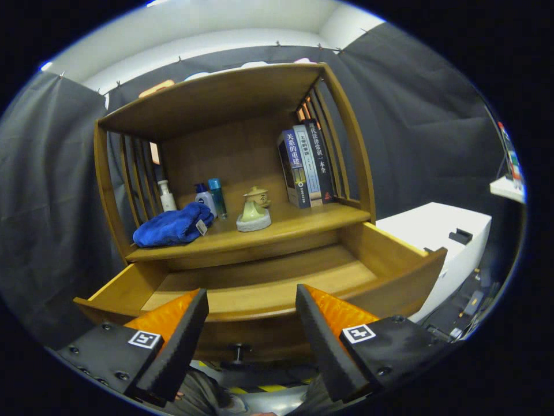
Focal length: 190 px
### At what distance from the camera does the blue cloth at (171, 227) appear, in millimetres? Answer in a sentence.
The distance between the lens and the blue cloth at (171, 227) is 369 millimeters.

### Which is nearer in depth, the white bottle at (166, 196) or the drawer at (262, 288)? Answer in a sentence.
Between the white bottle at (166, 196) and the drawer at (262, 288), the one more in the foreground is the drawer.

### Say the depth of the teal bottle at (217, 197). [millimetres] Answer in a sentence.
The camera sees the teal bottle at (217, 197) at a depth of 609 millimeters.

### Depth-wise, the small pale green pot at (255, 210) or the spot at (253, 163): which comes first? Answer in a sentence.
Looking at the small pale green pot at (255, 210) and the spot at (253, 163), what sits nearer the lens is the small pale green pot at (255, 210).

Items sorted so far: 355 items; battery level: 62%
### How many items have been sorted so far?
355 items

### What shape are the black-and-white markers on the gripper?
square

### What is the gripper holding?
nothing

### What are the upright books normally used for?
reading

